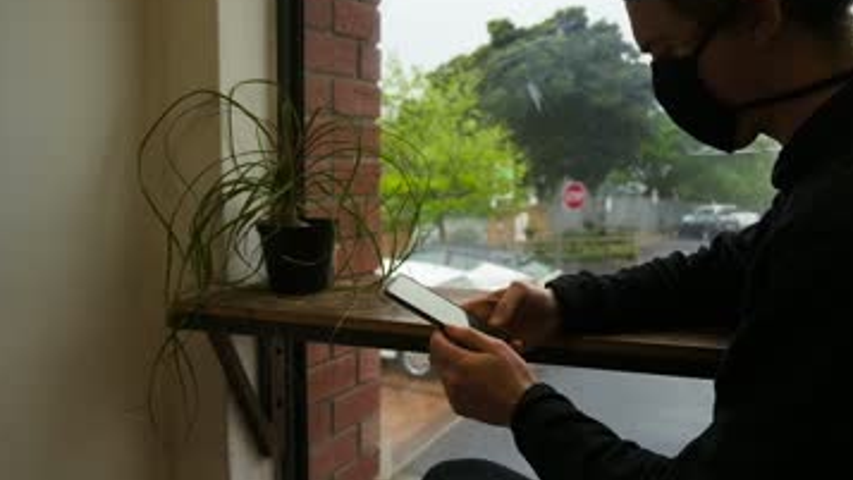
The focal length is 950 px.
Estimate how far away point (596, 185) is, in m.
1.436
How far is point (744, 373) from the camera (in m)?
0.856
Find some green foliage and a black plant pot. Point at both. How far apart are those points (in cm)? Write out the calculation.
Green foliage: at (240, 199), depth ≈ 136.2 cm
Black plant pot: at (299, 256), depth ≈ 128.4 cm
Difference in the image plane ≈ 12.9 cm
Depth difference = 136.2 - 128.4 = 7.8 cm
Distance = sqrt(difference in the image plane^2 + depth difference^2) = sqrt(12.9^2 + 7.8^2) = 15.1 cm
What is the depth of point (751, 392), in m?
0.844
